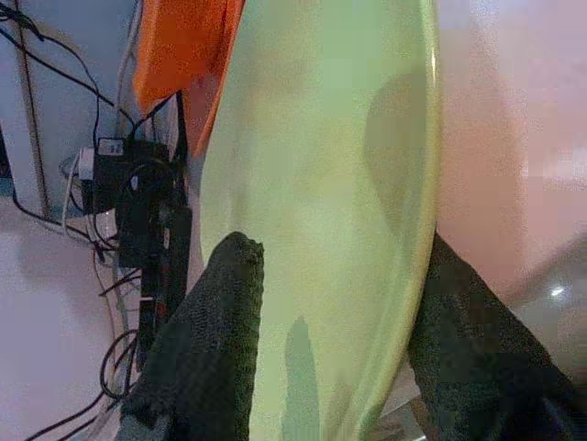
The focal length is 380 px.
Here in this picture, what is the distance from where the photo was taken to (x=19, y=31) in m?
0.461

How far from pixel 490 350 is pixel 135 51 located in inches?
23.18

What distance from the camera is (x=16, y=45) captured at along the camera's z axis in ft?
1.542

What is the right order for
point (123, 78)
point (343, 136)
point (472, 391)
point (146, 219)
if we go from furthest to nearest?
point (123, 78) → point (146, 219) → point (343, 136) → point (472, 391)

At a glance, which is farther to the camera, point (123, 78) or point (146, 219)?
point (123, 78)

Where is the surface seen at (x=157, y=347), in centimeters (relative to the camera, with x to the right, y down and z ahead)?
(-2.5, 2.2, 6.6)

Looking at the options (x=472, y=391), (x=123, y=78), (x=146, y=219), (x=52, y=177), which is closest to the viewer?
(x=472, y=391)

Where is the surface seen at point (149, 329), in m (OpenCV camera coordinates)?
(-0.198, 0.144, 0.499)

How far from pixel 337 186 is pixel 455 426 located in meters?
0.087

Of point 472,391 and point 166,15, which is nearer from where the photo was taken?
point 472,391

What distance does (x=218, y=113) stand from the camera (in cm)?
25.7

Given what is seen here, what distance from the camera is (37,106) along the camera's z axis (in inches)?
21.61

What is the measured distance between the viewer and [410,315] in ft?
0.237

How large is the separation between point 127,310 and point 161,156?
0.285m

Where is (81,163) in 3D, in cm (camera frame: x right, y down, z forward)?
(-33.0, -9.2, 56.4)

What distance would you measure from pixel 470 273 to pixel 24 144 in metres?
0.705

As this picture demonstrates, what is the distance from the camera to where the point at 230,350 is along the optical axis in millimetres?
66

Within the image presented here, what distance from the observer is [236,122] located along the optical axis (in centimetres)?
24.0

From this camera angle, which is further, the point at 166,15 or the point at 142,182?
the point at 142,182

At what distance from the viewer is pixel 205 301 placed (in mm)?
73

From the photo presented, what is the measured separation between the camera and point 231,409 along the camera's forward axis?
6.4 cm

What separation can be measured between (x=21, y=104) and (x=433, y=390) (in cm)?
66.2

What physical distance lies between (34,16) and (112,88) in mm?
123
